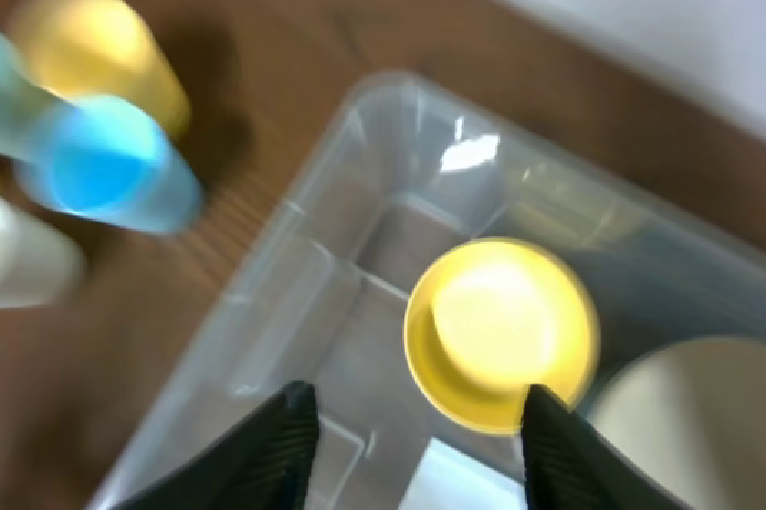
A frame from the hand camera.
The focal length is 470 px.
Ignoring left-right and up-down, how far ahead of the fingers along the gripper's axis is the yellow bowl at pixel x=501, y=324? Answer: Estimated 7.4 inches.
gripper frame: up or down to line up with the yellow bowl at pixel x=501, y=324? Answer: It's down in the gripper's frame.
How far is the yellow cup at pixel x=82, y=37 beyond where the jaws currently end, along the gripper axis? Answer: Roughly 10.8 inches ahead of the tips.
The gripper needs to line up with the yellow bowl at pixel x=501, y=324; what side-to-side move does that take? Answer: Approximately 2.2 inches right.
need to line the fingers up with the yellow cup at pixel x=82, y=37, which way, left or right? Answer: Left, as far as I can tell.
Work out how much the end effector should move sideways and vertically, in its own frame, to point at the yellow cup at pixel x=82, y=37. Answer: Move 9.0 inches left and 2.9 inches up.
